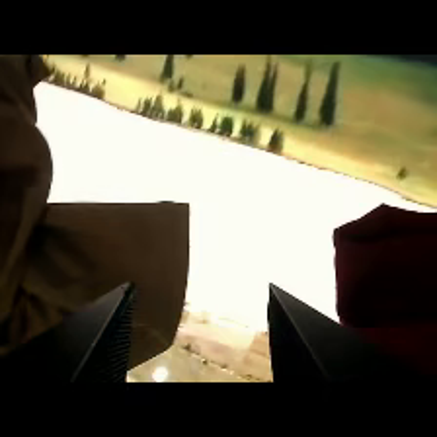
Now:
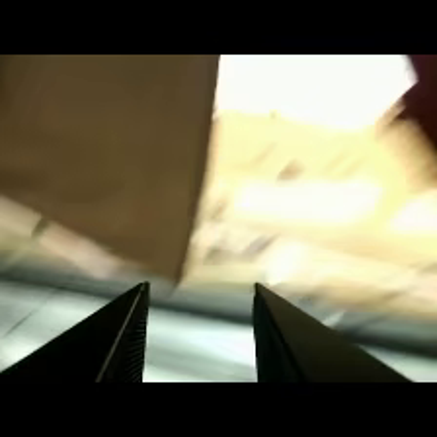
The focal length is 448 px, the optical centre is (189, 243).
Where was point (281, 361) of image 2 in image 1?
on the gripper
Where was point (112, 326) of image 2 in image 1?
on the gripper
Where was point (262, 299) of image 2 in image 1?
on the gripper
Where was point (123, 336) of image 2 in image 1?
on the gripper
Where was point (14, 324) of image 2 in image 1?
out of view
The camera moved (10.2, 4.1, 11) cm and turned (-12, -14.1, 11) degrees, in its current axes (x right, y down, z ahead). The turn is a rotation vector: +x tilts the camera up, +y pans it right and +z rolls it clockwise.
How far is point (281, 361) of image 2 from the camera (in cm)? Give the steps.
Same point in image 1: it moves with the camera, so can't triangulate
Estimated depth ≈ 12.7 cm
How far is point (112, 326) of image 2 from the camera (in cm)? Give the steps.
Same point in image 1: it moves with the camera, so can't triangulate
Estimated depth ≈ 12.6 cm
